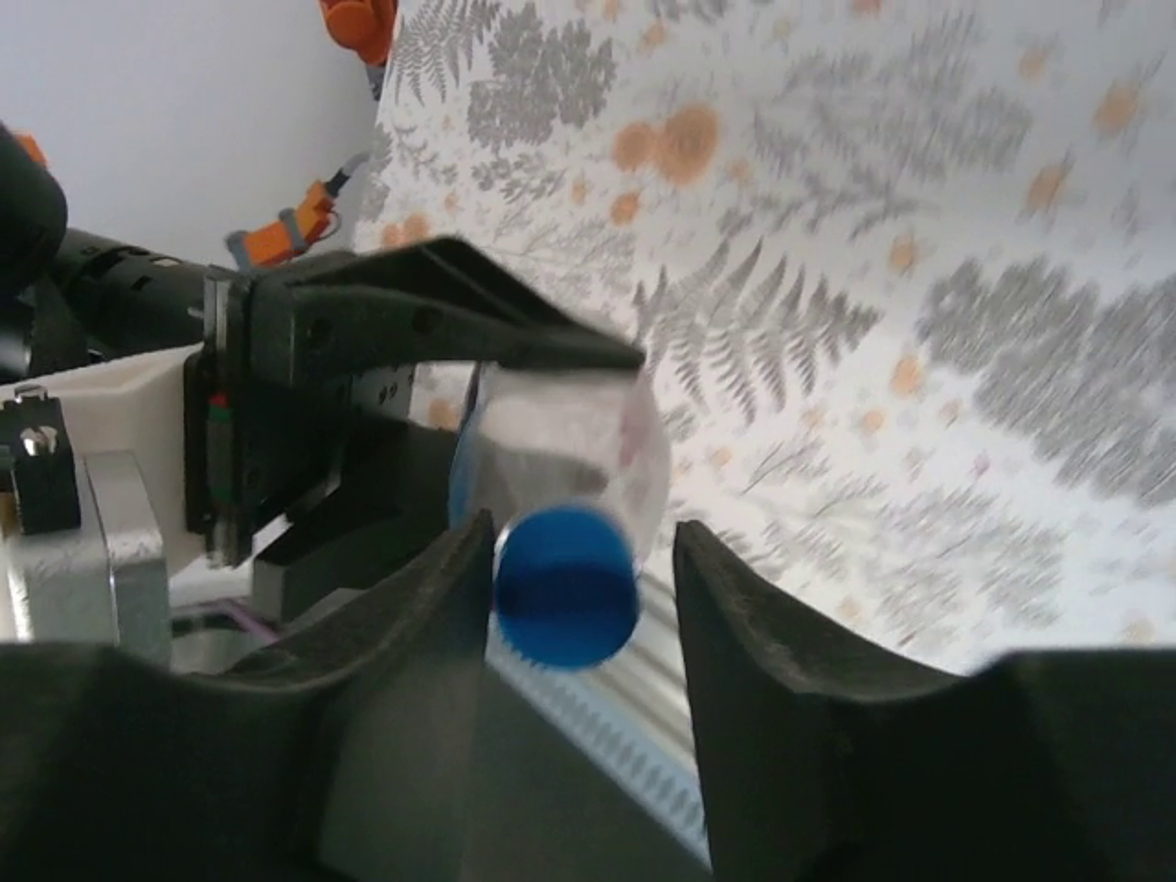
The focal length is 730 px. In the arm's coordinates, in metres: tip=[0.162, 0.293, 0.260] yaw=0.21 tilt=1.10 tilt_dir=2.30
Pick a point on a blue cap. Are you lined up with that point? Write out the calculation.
Blue cap: at (566, 588)
Where the gripper would land if lowered straight down: (583, 530)
Gap right in the picture ~ 0.001 m
Gap up in the picture ~ -0.010 m
Picture right, in the arm's axes = (cos(yaw), sin(yaw)) = (cos(0.21), sin(0.21)) = (0.978, 0.208)
Picture up, in the arm's axes = (-sin(yaw), cos(yaw)) = (-0.208, 0.978)
Move = gap right * picture right + gap up * picture up = 0.001 * (0.978, 0.208) + (-0.010) * (-0.208, 0.978) = (0.003, -0.010) m
Target = tip + move = (0.162, 0.293) + (0.003, -0.010) = (0.165, 0.283) m
Distance to move = sqrt(0.003**2 + (-0.010)**2) = 0.010 m
Lined up (within 0.02 m)? 0.010 < 0.02, so yes
